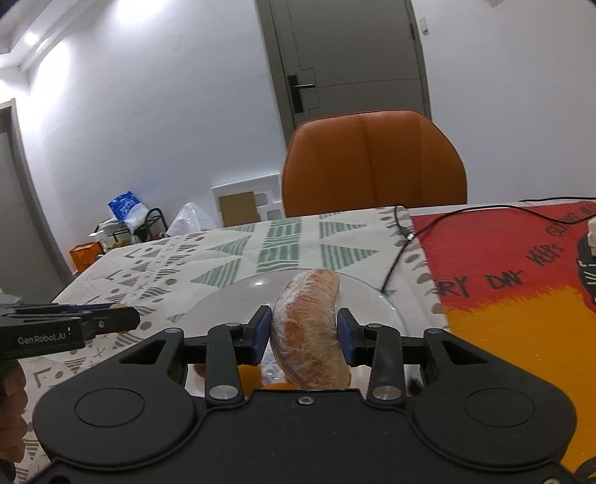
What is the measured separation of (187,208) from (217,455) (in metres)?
1.809

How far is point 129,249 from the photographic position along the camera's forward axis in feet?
1.803

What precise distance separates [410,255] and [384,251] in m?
0.040

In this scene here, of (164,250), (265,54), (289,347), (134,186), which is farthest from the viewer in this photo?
(134,186)

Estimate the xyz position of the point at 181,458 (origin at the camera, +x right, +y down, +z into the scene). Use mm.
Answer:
(-22, 38, 35)

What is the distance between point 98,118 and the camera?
4.973 ft

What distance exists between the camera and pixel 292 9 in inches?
46.34

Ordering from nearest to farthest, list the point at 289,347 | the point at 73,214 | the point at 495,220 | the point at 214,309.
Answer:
the point at 289,347 → the point at 214,309 → the point at 495,220 → the point at 73,214

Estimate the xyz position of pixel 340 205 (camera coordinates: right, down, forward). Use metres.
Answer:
(0.086, -0.103, 0.697)

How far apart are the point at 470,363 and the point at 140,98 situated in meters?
2.104

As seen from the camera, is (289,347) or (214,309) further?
(214,309)

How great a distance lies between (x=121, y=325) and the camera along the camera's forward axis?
15.5 cm

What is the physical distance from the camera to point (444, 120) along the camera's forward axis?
1.261 meters

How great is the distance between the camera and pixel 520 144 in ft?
2.209

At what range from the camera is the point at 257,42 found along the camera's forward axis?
4.237ft

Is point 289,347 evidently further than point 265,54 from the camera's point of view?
No

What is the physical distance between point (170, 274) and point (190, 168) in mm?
1526

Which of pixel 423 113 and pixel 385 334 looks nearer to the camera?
pixel 385 334

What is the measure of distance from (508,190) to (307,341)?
106.3cm

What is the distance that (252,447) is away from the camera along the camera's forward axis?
41 mm

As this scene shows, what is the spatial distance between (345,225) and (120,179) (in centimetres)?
205.1

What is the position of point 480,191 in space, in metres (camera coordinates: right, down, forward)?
(0.778, -0.243, 1.049)

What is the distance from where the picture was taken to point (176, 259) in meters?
0.442
